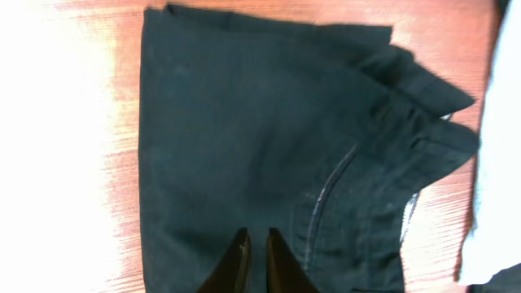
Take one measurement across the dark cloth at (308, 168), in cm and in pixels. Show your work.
True size ≈ 24.8 cm
Opposite edges: (308, 24), (308, 274)
Size in the image = 274 - 24 = 250 px
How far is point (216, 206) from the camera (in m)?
0.24
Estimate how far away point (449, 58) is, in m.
0.29
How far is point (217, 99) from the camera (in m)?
0.22
